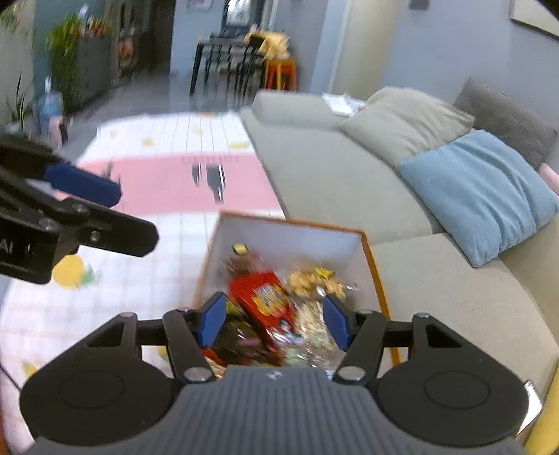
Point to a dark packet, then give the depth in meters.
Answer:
(241, 337), 0.274 meters

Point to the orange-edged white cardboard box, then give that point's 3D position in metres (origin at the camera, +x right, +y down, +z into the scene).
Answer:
(376, 276), at (0.126, 0.050, 0.311)

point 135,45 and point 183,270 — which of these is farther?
point 135,45

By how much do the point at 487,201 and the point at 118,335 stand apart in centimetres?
74.8

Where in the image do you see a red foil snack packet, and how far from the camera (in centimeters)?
(264, 298), 32.9 centimeters

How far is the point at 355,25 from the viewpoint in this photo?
1870 mm

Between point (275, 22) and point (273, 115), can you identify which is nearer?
point (273, 115)

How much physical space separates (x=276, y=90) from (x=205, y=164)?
2.424 metres

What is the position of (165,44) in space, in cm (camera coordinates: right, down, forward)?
(-220.0, -379.3, 381.4)

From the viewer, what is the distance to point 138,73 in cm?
381.5

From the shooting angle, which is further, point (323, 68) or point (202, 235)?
point (323, 68)

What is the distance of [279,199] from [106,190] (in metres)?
0.467

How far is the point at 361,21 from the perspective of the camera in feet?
5.997

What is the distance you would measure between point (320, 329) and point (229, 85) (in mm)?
4067

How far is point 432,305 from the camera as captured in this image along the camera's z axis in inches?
16.09

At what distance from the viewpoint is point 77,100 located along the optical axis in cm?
197.1

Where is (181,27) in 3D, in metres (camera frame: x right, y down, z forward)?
(-1.665, -3.659, 3.279)

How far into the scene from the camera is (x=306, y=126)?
1.073m

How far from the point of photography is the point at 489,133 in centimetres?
62.6

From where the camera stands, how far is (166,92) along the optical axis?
2857 millimetres

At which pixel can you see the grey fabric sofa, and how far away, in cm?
(314, 168), 73.7 cm
